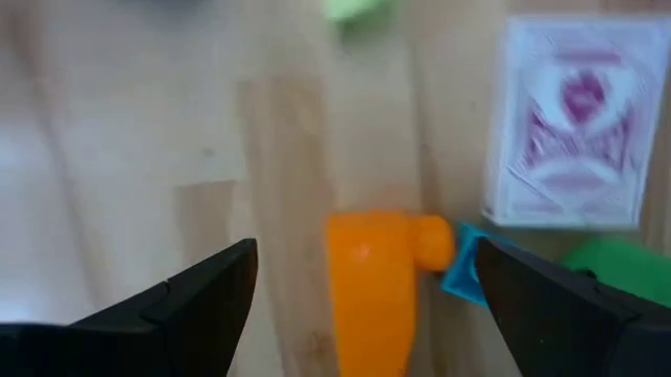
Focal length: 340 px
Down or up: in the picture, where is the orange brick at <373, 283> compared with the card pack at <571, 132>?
down
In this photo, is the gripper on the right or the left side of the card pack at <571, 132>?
left
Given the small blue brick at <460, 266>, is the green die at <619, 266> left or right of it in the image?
right
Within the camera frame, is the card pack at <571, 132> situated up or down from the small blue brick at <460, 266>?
up
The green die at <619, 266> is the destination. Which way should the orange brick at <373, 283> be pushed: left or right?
right
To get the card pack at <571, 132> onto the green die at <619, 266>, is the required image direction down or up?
down
